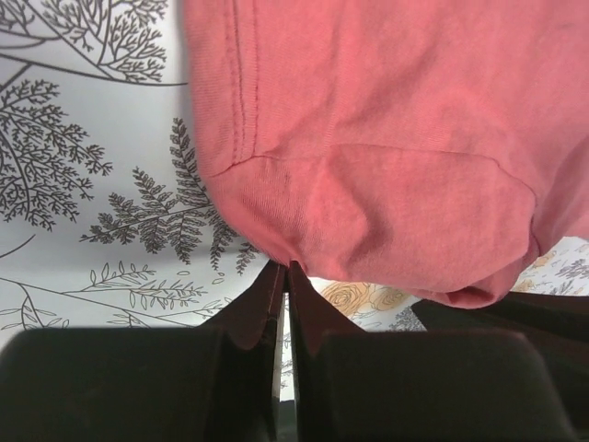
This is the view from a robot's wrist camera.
[request] Report the depth value at the surface at (435,140).
[reply] approx. 14.3 cm
[request] Depth reading at the surface at (433,51)?
[reply] approx. 12.2 cm
[request] Guess how far the surface at (380,132) is from the lens.
[reply] approx. 13.3 cm
[request] quick q: the surface at (397,194) farther from cam than the surface at (201,180)? Reply YES or NO.
[reply] YES
